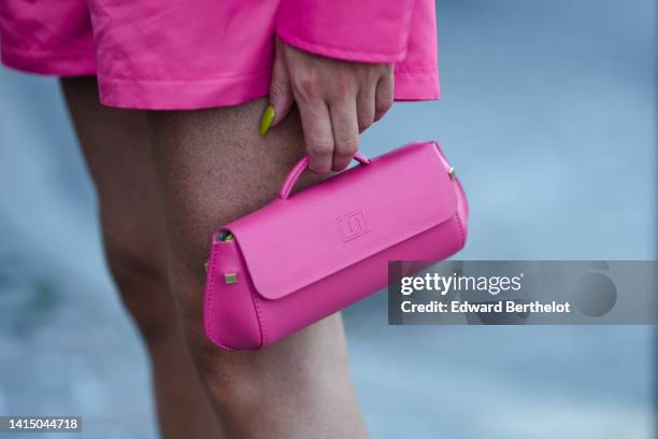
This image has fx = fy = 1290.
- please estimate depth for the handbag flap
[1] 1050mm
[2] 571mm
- 1
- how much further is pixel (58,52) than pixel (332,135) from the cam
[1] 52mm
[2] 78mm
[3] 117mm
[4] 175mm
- 4
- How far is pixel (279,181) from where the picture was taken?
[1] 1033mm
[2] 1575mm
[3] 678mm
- 1
